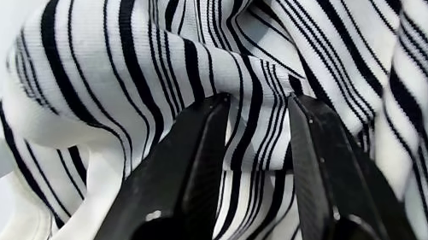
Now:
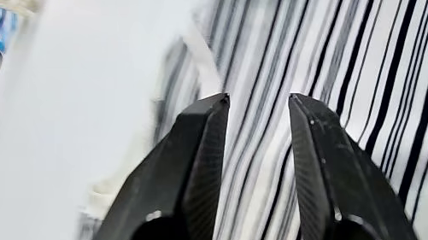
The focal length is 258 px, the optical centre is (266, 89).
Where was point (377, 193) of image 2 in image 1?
on the gripper
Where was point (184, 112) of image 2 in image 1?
on the gripper
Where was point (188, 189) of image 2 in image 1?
on the gripper
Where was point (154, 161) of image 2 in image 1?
on the gripper
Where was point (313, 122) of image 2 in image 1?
on the gripper
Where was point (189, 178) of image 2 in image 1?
on the gripper
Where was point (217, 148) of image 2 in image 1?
on the gripper
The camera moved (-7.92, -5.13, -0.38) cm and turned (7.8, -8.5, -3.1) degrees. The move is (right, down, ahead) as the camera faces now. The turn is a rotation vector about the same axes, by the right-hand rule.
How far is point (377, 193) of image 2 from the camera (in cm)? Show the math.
In image 1: it moves with the camera, so can't triangulate
Depth ≈ 5.6 cm
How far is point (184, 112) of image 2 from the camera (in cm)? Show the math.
In image 1: it moves with the camera, so can't triangulate
Depth ≈ 7.6 cm
